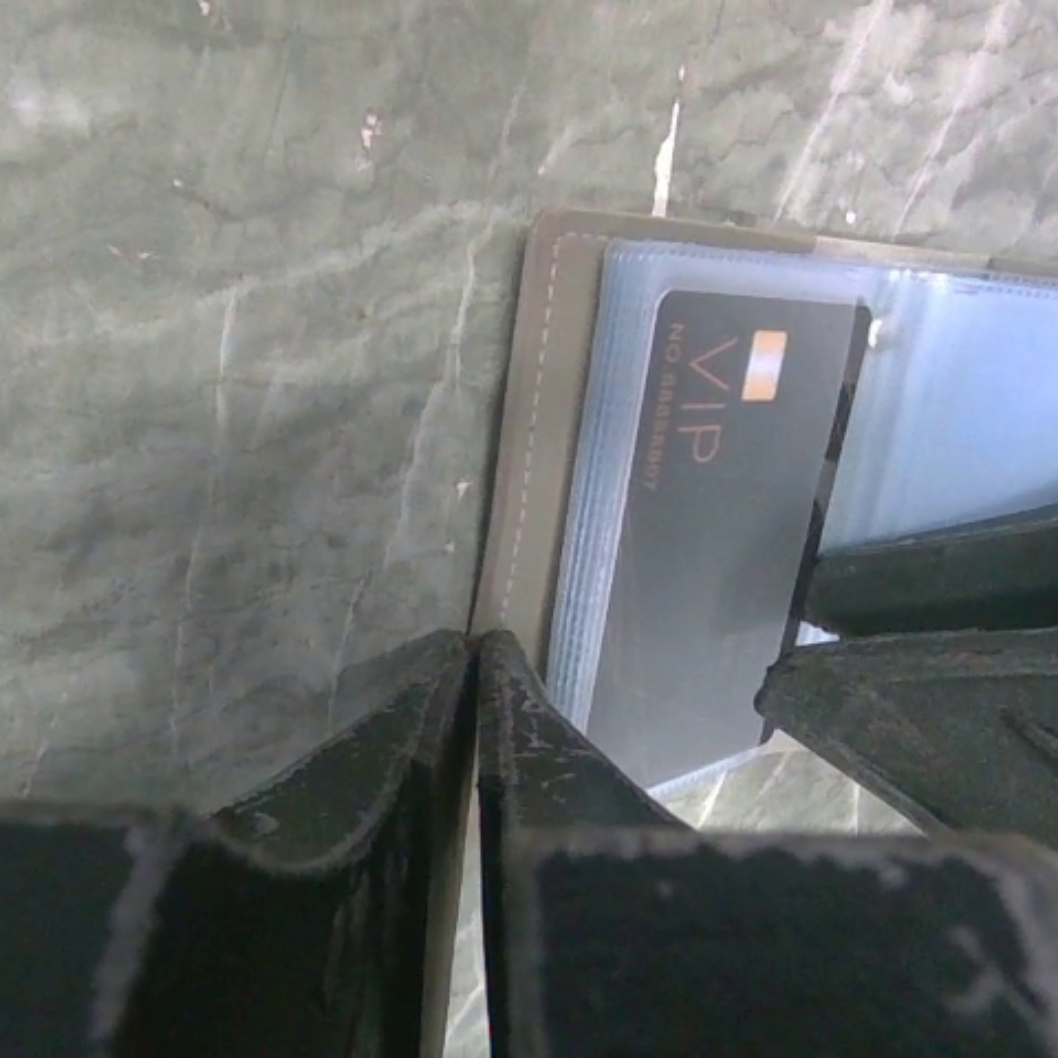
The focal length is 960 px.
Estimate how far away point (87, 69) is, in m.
0.101
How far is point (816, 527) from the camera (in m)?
0.175
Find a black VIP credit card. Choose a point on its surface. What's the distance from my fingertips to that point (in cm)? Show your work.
Where the fingertips would meet: at (472, 646), depth ~ 14.9 cm
Black VIP credit card: at (757, 358), depth ~ 15.5 cm
Forward = object depth - fingertip depth = 15.5 - 14.9 = 0.6 cm
Right of the fingertips ~ 4.6 cm
Down from the fingertips ~ -4.6 cm
Distance = sqrt(forward**2 + right**2 + down**2) = sqrt(0.6**2 + 4.6**2 + (-4.6)**2) = 6.5 cm
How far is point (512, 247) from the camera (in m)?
0.135
